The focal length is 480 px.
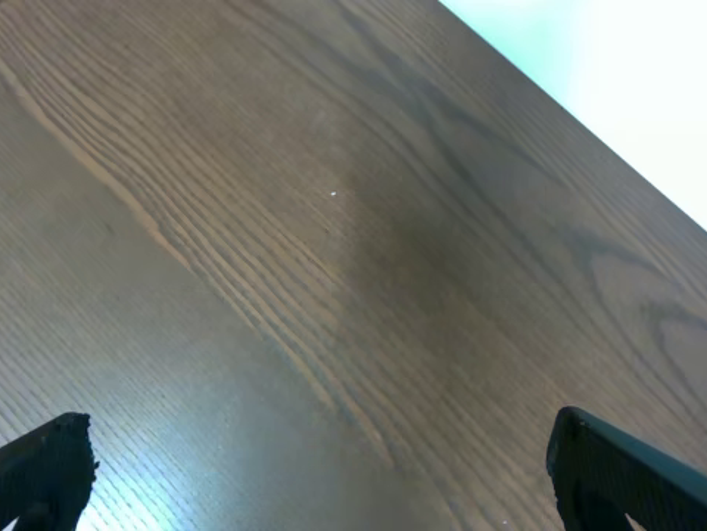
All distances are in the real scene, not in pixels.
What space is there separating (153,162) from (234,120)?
0.079 metres

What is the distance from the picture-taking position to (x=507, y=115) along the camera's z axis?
1.507 ft

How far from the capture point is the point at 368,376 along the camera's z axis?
1.247ft

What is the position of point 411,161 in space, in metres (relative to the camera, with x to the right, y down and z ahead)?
(0.050, -0.092, 0.431)

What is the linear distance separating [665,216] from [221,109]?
41.5cm

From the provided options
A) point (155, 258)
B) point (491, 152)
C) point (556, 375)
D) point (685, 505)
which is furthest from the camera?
point (491, 152)

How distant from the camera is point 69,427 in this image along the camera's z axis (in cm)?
8.3

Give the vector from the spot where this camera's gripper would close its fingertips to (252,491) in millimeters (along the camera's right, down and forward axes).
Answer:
(-65, 132, 250)

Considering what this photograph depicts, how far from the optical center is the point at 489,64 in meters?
0.469

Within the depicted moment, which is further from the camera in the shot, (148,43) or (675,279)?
(675,279)

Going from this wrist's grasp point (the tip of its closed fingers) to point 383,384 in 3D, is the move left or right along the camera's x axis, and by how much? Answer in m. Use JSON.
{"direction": "right", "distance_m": 0.032}

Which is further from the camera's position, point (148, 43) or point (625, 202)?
point (625, 202)

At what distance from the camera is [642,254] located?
452 millimetres

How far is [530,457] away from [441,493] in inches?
3.11

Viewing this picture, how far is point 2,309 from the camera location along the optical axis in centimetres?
33.8

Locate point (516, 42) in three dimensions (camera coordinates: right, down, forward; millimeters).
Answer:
(147, -203, 448)

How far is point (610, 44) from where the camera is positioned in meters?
0.388

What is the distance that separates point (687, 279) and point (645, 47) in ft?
0.685

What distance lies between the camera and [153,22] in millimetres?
417

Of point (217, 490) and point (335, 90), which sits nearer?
point (217, 490)

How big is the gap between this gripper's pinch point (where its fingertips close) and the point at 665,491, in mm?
58

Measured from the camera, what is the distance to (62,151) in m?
0.374

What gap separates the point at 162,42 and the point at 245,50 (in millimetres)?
74

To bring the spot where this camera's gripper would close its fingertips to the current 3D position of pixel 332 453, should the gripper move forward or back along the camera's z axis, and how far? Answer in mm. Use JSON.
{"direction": "forward", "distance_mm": 267}

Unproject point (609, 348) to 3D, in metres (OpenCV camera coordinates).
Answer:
(0.216, 0.071, 0.424)

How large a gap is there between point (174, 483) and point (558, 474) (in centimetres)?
31.7

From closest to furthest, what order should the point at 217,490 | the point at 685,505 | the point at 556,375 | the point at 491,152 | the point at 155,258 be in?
the point at 685,505 → the point at 217,490 → the point at 155,258 → the point at 556,375 → the point at 491,152
